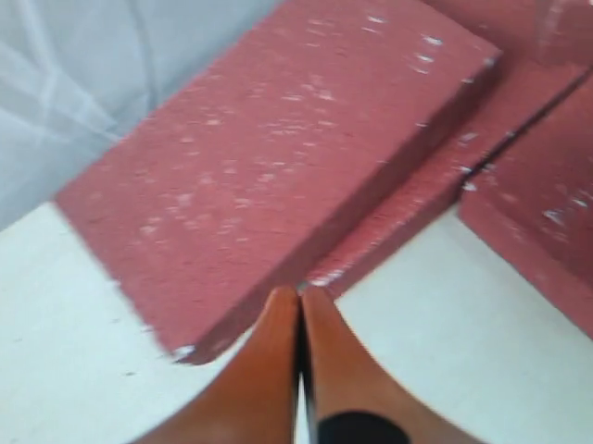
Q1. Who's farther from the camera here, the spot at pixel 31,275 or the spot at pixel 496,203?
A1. The spot at pixel 31,275

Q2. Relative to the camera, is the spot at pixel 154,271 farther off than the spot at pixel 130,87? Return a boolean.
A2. False

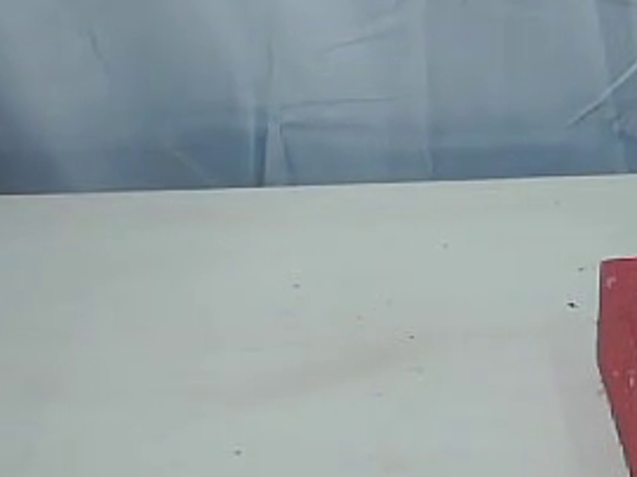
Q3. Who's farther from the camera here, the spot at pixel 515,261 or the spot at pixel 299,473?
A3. The spot at pixel 515,261

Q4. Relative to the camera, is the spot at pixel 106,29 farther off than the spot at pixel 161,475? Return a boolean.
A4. True

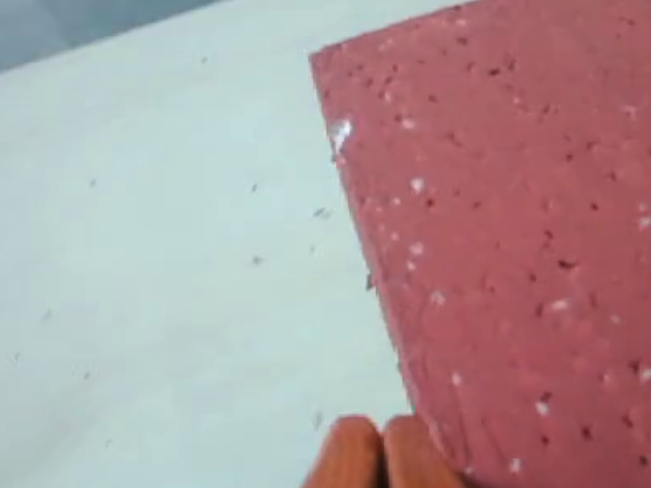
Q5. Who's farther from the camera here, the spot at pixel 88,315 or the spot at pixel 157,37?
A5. The spot at pixel 157,37

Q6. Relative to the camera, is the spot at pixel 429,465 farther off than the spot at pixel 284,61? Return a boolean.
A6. False

